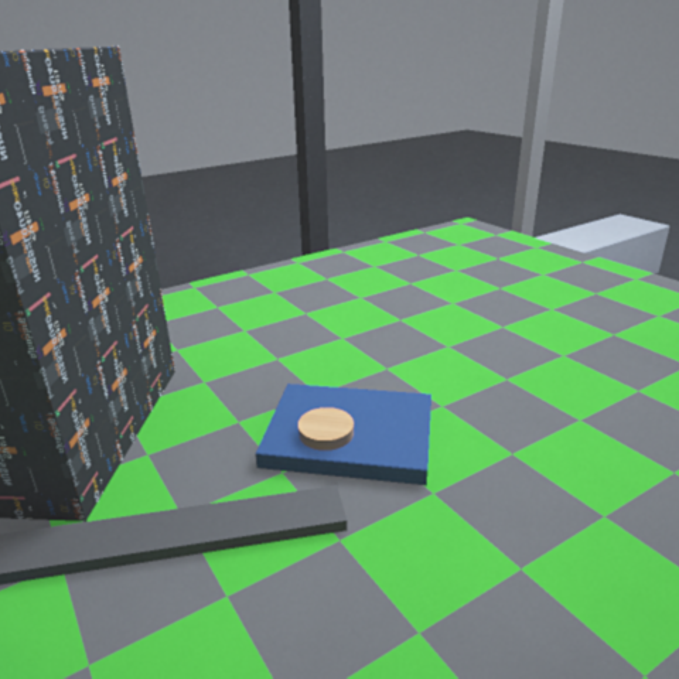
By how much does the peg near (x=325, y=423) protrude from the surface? 0.7 cm
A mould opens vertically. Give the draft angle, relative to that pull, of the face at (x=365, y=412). 90 degrees
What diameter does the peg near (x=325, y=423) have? 3.1 cm
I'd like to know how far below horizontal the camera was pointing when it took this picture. 27 degrees
